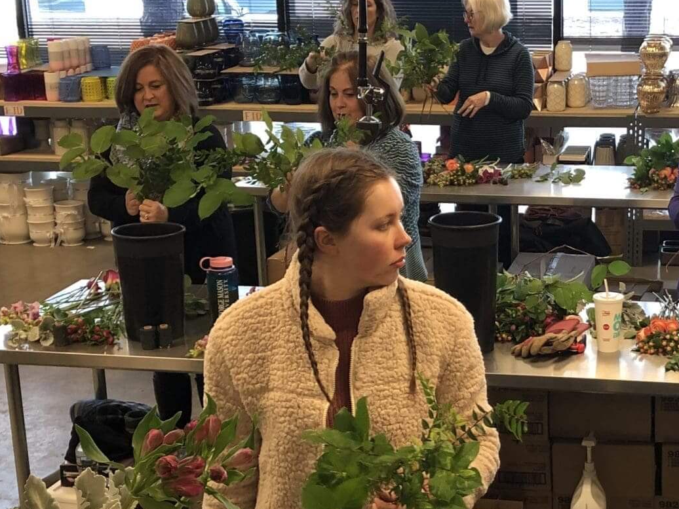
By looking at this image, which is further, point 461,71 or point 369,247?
point 461,71

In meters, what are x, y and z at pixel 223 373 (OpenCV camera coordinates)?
(-0.20, 0.21, 2.35)

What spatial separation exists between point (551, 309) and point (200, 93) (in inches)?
183

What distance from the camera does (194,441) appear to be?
1.32 m

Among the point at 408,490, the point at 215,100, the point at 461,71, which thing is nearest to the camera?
the point at 408,490

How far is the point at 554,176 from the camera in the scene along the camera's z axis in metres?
6.06

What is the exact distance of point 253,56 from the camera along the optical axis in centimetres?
846

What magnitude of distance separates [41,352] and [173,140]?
725mm

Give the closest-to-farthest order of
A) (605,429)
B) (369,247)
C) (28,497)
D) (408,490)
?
(28,497) < (408,490) < (369,247) < (605,429)

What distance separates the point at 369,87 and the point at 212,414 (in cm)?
94

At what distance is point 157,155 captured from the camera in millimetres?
3643

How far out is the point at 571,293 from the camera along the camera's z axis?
3.71 metres

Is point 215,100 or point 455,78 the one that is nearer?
point 455,78

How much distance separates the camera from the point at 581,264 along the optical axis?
20.7ft

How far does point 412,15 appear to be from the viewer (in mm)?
8557

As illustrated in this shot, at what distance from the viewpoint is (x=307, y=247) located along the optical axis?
2.37 m

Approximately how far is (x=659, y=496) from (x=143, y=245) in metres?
1.66

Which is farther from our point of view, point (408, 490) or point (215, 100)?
point (215, 100)

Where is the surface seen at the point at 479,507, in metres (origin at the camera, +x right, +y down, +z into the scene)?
(0.41, 0.75, 3.80)

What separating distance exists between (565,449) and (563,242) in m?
2.99

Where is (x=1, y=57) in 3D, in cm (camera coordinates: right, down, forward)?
(-224, -131, 927)

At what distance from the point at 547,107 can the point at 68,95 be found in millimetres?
3026

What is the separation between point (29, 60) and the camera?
848 centimetres
